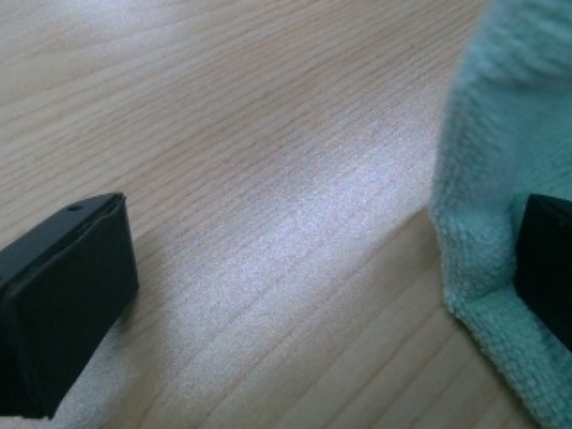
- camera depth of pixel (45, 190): 107 mm.
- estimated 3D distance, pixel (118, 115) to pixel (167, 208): 35 mm.
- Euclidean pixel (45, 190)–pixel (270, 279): 66 mm.
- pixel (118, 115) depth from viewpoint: 117 mm.
